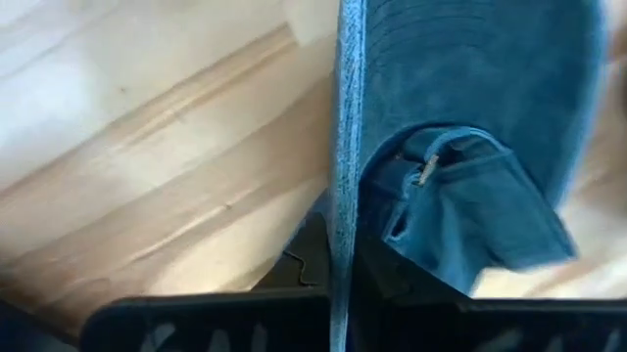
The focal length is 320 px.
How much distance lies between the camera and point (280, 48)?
12.9 centimetres

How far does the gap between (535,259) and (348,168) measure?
0.135 meters

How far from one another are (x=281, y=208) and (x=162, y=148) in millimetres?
64

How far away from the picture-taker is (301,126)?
5.83 inches

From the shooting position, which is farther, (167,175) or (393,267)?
(167,175)

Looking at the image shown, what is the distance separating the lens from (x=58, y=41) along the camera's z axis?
0.108 meters

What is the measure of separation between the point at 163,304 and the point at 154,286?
0.156m

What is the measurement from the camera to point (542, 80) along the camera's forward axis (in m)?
0.152

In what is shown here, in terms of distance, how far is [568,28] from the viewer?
14.4cm

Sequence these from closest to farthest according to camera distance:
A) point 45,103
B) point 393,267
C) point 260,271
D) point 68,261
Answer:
point 393,267 < point 45,103 < point 68,261 < point 260,271

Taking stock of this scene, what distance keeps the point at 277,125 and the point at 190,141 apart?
38mm

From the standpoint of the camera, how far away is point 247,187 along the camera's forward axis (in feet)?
0.509

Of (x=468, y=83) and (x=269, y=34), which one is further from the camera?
(x=468, y=83)

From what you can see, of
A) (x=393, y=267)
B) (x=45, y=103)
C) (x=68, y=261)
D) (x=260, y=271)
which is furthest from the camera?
(x=260, y=271)

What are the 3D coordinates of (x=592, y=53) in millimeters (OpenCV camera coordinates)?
(126, -58, 143)

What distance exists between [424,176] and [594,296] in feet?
1.086

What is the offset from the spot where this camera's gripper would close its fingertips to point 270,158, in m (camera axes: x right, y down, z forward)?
(-0.031, -0.029, 0.042)

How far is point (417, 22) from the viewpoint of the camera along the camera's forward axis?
14.0cm

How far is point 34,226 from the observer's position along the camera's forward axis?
0.442ft

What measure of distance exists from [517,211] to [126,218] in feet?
0.607

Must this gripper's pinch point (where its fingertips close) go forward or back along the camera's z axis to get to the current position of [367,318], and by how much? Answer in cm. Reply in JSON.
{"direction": "back", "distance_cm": 3.9}

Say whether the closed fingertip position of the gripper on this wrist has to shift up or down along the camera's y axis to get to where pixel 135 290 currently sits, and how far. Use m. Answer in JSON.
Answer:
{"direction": "down", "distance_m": 0.040}

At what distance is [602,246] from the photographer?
28.8 cm

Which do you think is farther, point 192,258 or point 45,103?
point 192,258

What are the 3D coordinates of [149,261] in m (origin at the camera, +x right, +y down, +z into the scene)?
(-0.084, 0.042, 0.159)

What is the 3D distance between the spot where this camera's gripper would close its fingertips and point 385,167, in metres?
0.048

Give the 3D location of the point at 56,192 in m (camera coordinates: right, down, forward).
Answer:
(-0.108, 0.006, 0.130)
